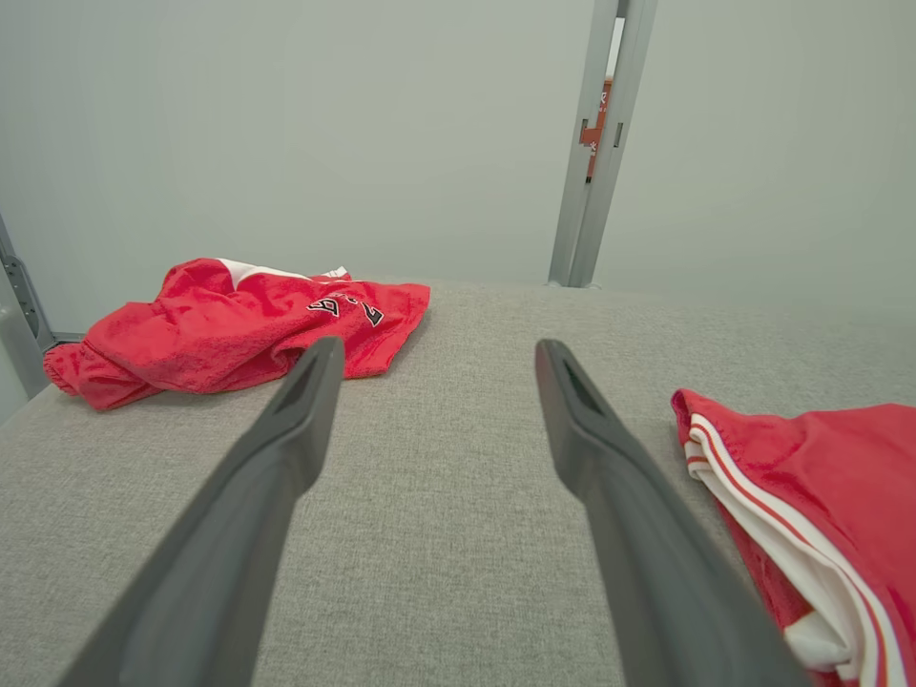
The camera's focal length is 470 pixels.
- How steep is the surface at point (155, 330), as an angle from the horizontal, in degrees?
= 8
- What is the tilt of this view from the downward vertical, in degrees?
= 55
